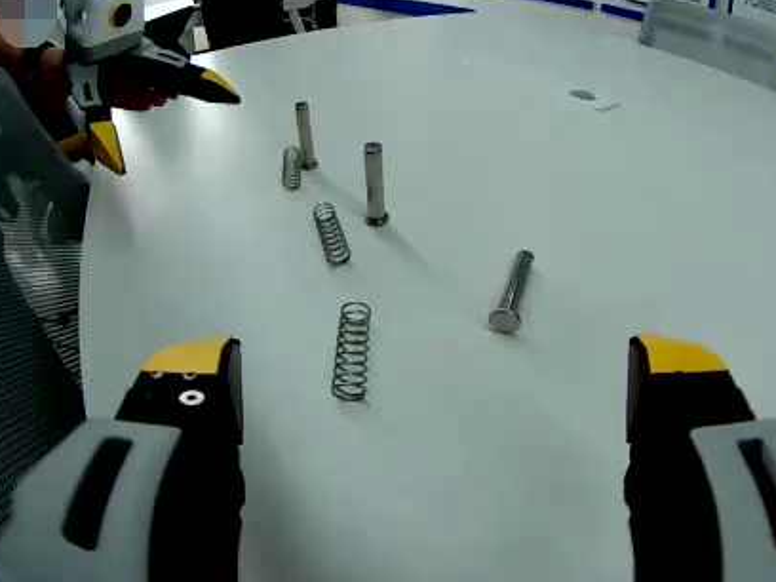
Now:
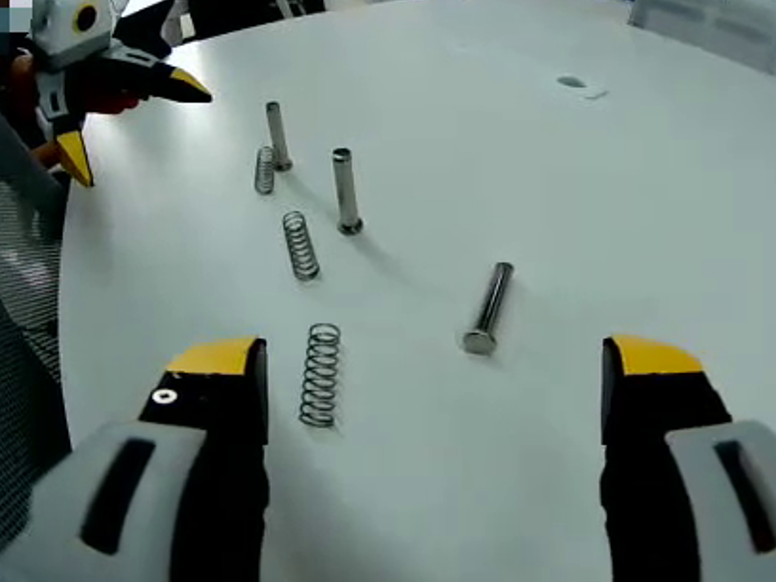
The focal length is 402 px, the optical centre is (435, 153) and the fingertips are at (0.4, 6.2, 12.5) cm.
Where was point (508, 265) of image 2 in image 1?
[528, 253]
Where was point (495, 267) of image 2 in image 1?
[517, 255]
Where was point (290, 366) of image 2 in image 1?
[319, 343]
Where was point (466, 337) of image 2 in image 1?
[492, 316]
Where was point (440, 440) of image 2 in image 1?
[467, 414]
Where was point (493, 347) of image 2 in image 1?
[518, 325]
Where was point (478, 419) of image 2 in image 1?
[503, 394]
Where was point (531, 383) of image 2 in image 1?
[553, 362]
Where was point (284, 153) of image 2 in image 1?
[310, 152]
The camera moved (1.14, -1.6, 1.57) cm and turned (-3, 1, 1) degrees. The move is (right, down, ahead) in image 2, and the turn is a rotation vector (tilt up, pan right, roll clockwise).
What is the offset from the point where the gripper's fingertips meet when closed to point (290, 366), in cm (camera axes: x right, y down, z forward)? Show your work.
Match in image 1: (319, 343)
Lens distortion: too large to triangulate
Estimated depth: about 16.8 cm
Right of the camera: about -7.1 cm
Down from the camera: about 10.4 cm
Offset = (right, down, depth) - fingertips = (-7.1, 10.4, 16.8) - (0.4, 6.2, 12.5) = (-7.5, 4.2, 4.3) cm
Is that point where the fingertips would close? no
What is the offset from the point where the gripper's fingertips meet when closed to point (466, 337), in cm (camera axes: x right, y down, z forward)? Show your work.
Match in image 1: (492, 316)
Lens distortion: small
Without the rotation = (492, 316) rotated by (3, -1, -1) degrees = (486, 291)
Parallax in y = 291 - 337 = -46 px
Pixels from centre = 291 - 153 = 138 px
Depth = (focal length * move down - pixels from centre * move ahead) / parallax = (402 * (-1.6) - 138 * 1.57) / (-46) = (-643.2 - 216.66) / (-46) = -859.86 / (-46) = 18.7 cm
Right of the camera: about 1.6 cm
Down from the camera: about 9.3 cm
Offset = (right, down, depth) - fingertips = (1.6, 9.3, 18.7) - (0.4, 6.2, 12.5) = (1.2, 3.1, 6.2) cm
Is that point where the fingertips would close? no
